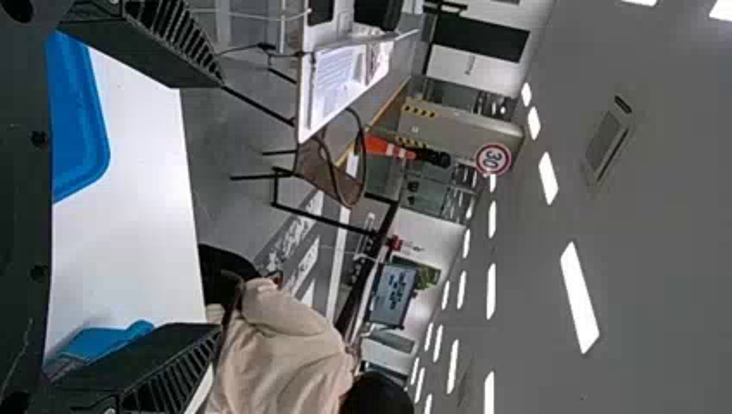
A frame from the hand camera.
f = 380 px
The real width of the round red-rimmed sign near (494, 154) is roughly 438 mm.
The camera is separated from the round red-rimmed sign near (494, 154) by 4831 mm.
